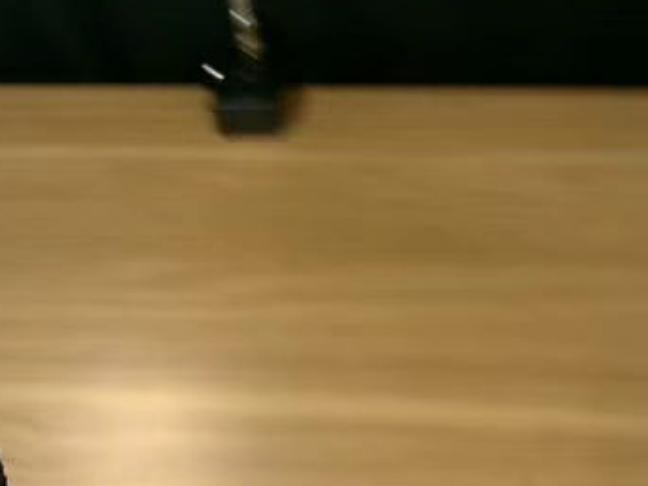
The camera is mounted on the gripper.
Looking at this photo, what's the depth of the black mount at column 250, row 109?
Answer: 19.2 inches
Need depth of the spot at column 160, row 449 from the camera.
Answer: 15.5 inches
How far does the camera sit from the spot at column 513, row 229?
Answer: 17.4 inches
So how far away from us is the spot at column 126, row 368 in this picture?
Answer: 16.6 inches
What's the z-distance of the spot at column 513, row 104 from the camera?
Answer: 19.6 inches
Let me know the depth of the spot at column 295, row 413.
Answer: 15.5 inches
